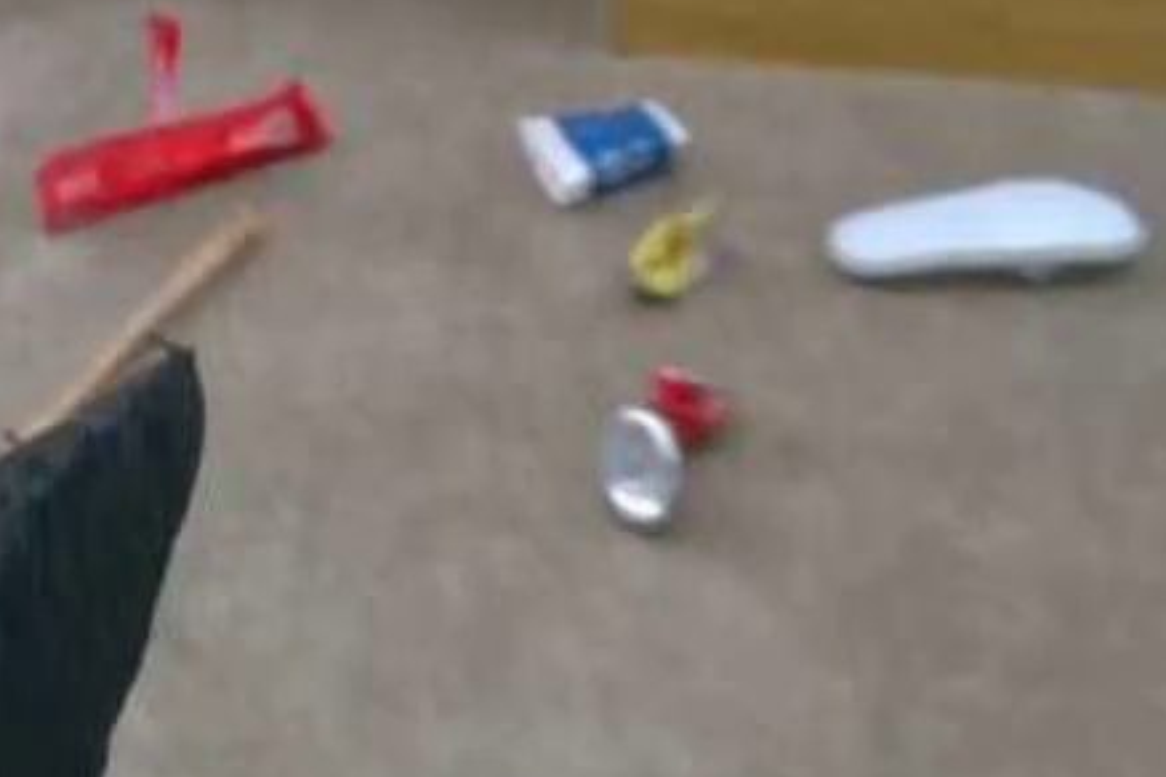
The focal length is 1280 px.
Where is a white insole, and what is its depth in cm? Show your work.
Location: (1031, 227)
Endpoints: (831, 231), (1142, 225)
Apparent span = sqrt((1142 - 831)**2 + (231 - 225)**2) = 311 px
Actual span ~ 24.1 cm
Distance from the camera = focal length * actual span / apparent span = 1280 * 24.1 / 311 = 99.2 cm
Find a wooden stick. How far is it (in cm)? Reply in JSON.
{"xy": [243, 235], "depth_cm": 93.6}
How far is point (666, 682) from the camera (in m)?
0.684
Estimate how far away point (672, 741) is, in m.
0.656
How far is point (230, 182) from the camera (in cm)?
100.5
